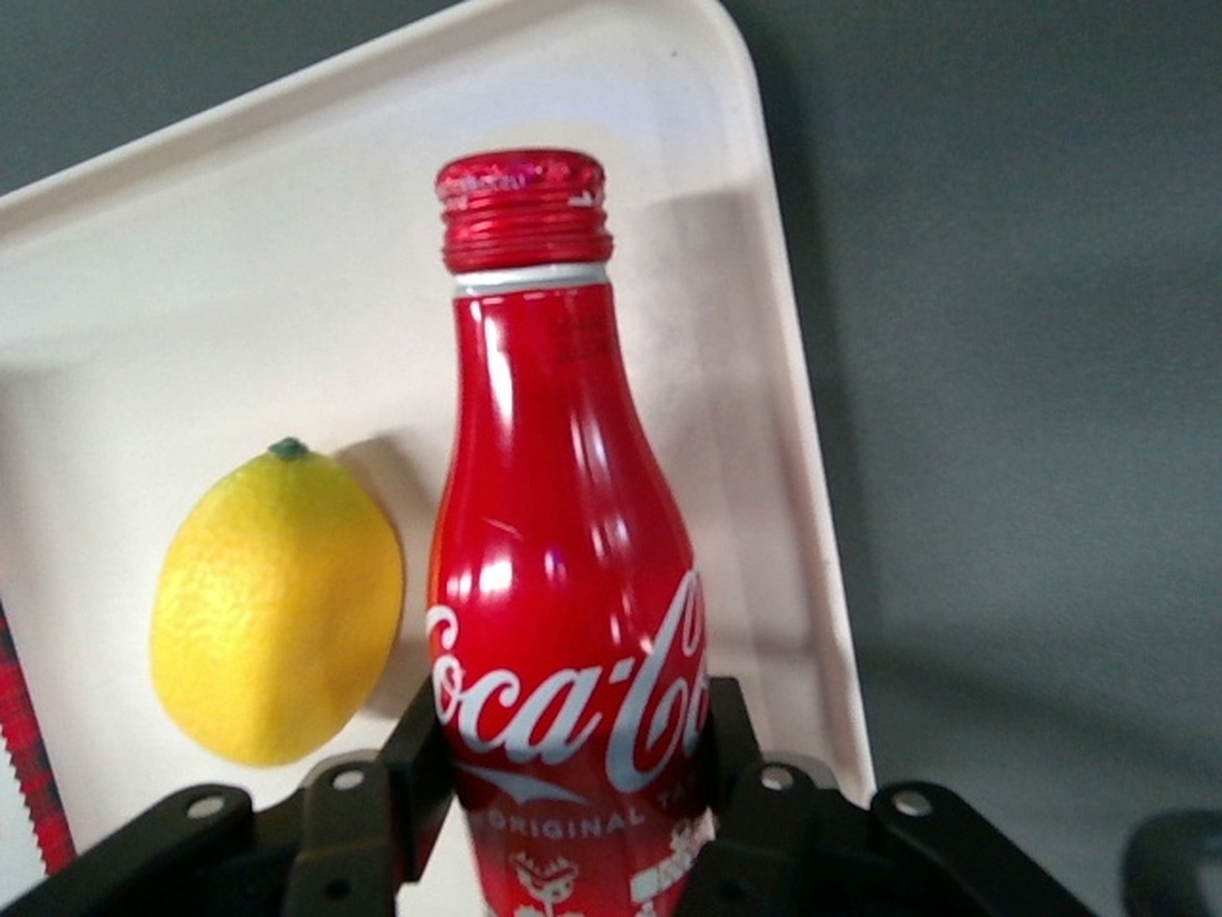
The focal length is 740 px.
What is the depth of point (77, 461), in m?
0.24
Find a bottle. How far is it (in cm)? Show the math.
Location: (566, 602)
Endpoints: (434, 540), (684, 528)
Apparent size = √((684 − 434)² + (540 − 528)²) = 250 px
Physical size ≈ 4.1 cm
Distance = focal length × physical size / apparent size = 740 × 4.1 / 250 = 12.1 cm
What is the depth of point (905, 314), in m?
0.16
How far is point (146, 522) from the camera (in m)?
0.24
